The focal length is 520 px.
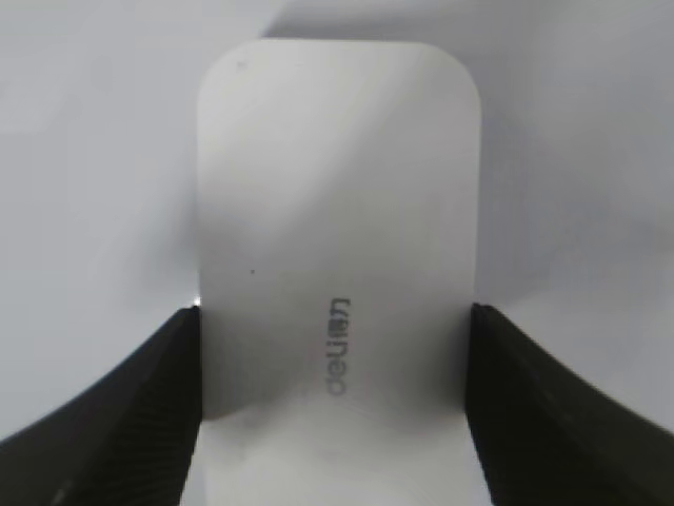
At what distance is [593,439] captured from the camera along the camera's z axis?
0.070 metres

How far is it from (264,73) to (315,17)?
0.162 feet

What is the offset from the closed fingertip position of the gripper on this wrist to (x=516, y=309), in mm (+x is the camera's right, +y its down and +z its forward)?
(55, -2, 36)

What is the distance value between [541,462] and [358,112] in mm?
70

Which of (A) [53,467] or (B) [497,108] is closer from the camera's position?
(A) [53,467]

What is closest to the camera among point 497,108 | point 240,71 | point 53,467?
point 53,467

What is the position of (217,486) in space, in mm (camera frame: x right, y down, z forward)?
(-27, 56, 116)

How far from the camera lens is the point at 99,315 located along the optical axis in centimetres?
16.0

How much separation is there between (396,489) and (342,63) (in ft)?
0.307

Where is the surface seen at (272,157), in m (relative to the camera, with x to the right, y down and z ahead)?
(-0.014, -0.016, 0.106)

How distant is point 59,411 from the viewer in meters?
0.078

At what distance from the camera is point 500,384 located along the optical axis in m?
0.095

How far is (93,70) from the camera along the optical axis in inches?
5.83

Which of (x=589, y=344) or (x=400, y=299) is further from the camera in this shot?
(x=589, y=344)

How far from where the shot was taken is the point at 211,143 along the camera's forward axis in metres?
0.106

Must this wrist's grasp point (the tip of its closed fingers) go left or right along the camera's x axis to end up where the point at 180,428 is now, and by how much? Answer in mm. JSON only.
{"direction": "left", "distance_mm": 29}

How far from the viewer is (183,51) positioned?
0.481 feet

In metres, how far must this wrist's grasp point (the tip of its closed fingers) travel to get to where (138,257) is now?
0.072

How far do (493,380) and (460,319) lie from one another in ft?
0.054

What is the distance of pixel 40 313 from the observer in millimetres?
161

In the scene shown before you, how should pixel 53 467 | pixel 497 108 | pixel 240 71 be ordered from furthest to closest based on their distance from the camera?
pixel 497 108 > pixel 240 71 > pixel 53 467

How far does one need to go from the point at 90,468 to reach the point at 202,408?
1.95 inches

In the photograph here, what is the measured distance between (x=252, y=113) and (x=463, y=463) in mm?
90

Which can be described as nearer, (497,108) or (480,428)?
(480,428)

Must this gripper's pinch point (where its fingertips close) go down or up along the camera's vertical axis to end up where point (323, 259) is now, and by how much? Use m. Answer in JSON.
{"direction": "up", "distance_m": 0.020}

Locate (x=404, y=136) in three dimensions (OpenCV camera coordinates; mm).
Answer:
(13, -20, 107)

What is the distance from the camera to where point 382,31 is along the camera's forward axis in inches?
5.70
